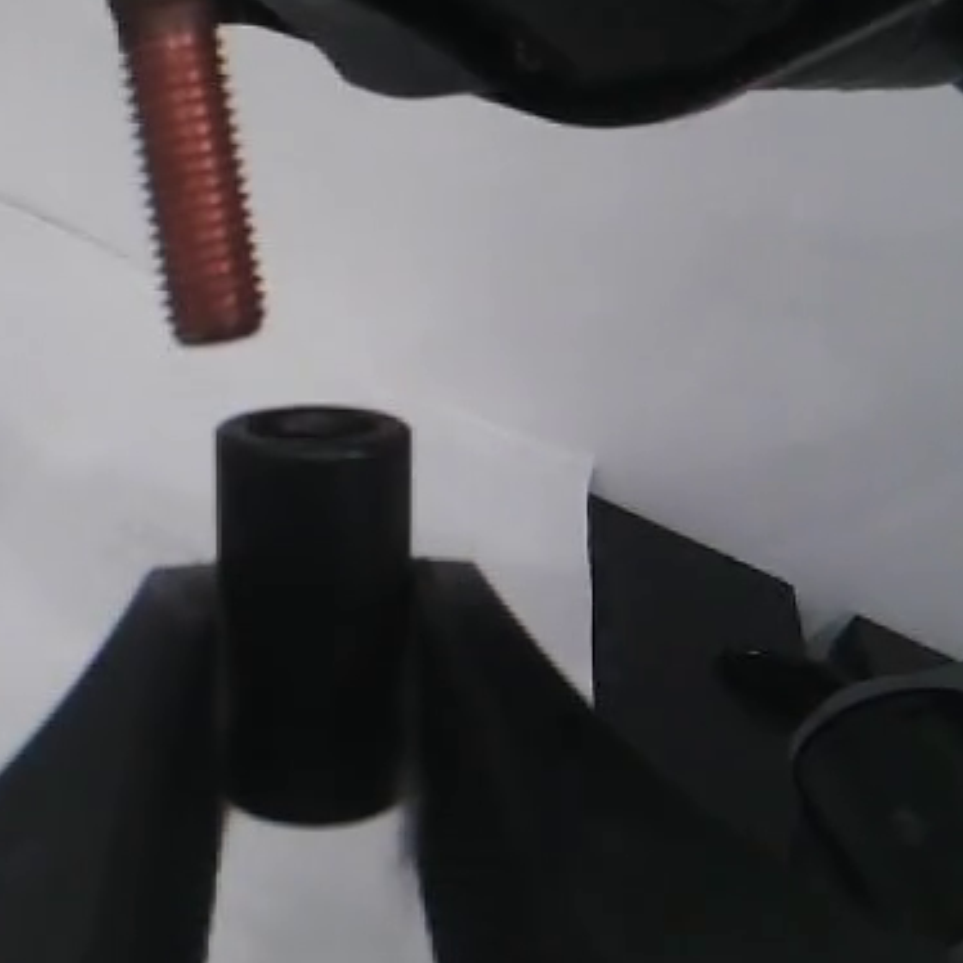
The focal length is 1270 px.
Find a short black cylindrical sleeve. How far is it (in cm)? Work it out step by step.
Pixel: (312, 516)
Endpoints: (312, 407), (320, 824)
Size in the image = sqrt((320 - 312)^2 + (824 - 407)^2) = 417 px
Physical size: about 3.5 cm
Distance = focal length * physical size / size in the image = 1270 * 3.5 / 417 = 10.7 cm
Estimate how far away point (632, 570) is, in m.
0.661
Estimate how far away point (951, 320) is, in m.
0.616
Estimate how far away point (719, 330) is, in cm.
65.0
